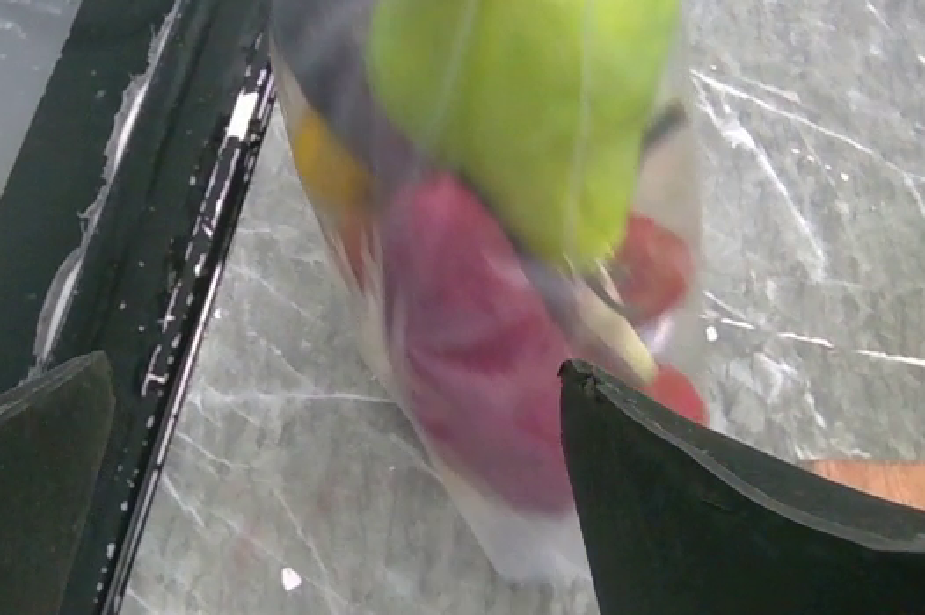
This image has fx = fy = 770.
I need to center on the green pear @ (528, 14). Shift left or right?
My answer: right.
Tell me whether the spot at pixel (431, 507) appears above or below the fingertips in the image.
In the image, the spot at pixel (431, 507) is below the fingertips.
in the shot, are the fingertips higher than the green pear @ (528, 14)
No.
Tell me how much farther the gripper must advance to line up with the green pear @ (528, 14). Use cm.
It's 7.0 centimetres.
